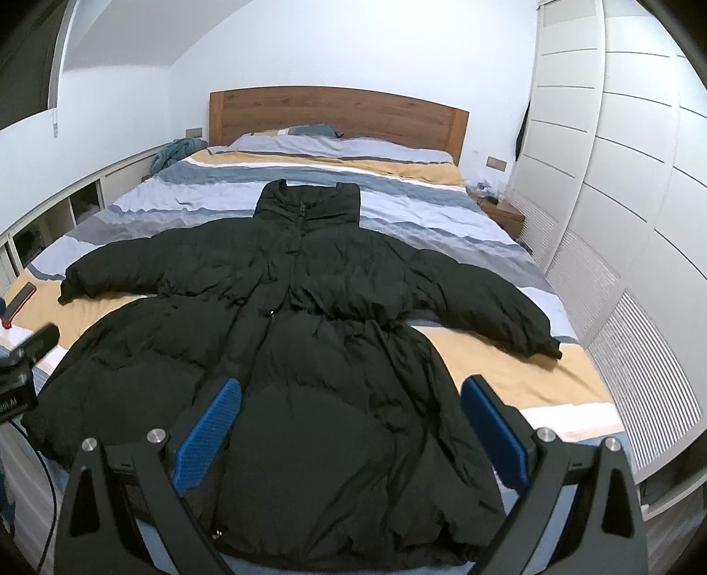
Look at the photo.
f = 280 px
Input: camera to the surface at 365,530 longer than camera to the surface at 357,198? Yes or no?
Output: No
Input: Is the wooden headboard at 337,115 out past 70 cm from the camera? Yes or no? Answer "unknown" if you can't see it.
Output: Yes
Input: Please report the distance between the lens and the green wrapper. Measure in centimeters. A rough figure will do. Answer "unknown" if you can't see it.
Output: unknown
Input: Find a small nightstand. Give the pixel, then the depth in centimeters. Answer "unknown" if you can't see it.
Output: 503,213, 153 cm
